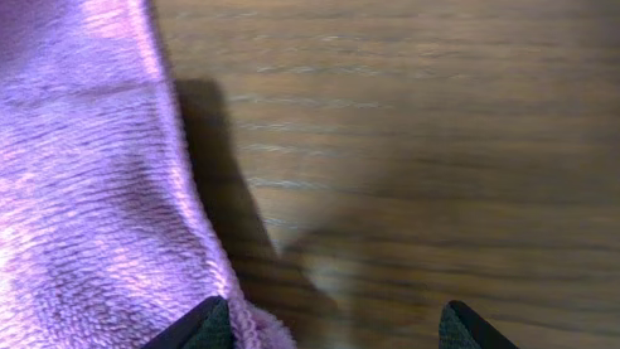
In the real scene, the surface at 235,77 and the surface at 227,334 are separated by 0.073 metres, point to point.
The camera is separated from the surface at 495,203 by 0.102 metres.
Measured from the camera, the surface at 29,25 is 0.128 metres away.
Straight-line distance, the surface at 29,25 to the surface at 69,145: 0.047 metres.
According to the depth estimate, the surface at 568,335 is 0.095 metres from the camera.
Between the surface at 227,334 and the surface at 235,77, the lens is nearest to the surface at 227,334.
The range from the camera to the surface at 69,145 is 0.109 metres.
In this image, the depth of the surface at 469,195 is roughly 0.104 metres.
